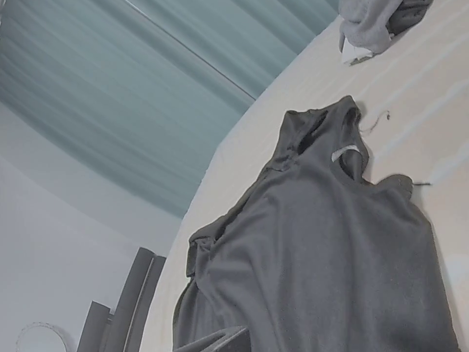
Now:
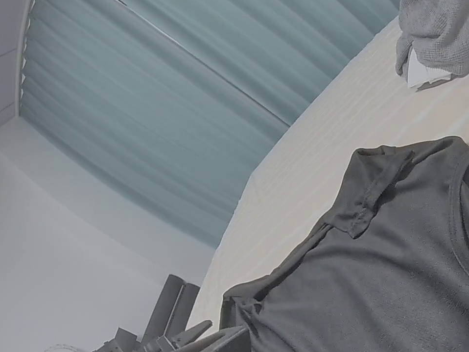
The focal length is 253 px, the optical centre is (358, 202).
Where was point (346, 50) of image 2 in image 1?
[313, 27]
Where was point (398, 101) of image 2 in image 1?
[336, 74]
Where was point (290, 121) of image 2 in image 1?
[256, 94]
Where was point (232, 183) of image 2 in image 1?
[200, 155]
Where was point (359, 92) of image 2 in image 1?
[312, 68]
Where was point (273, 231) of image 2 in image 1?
[232, 185]
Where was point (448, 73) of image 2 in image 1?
[369, 51]
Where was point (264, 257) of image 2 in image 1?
[224, 206]
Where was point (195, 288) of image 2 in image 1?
[163, 259]
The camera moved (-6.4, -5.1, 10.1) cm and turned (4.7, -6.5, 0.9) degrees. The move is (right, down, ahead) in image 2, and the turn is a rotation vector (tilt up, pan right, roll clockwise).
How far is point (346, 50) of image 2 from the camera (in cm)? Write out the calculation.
Match in image 1: (313, 27)
Lens distortion: too large to triangulate
Depth by eye ≈ 134.0 cm
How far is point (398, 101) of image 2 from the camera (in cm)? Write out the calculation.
Match in image 1: (336, 74)
Lens distortion: too large to triangulate
Depth by eye ≈ 41.8 cm
